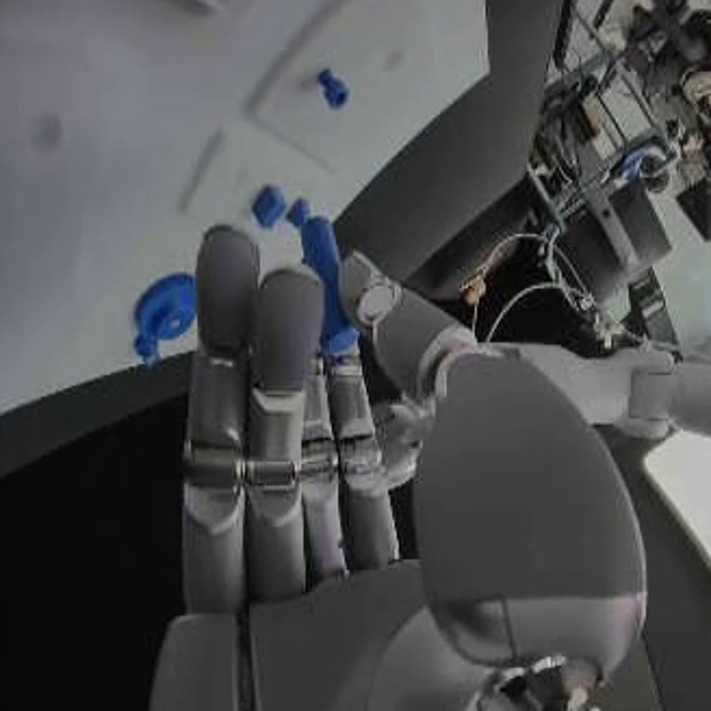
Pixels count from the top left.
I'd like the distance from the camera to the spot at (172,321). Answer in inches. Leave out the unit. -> 8.7
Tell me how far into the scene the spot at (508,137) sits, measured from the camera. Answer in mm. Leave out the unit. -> 357
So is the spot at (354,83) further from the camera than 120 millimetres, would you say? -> Yes
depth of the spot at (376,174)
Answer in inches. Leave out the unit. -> 11.3
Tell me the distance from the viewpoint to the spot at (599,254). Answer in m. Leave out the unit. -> 0.944
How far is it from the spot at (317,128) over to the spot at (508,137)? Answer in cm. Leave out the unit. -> 33.2
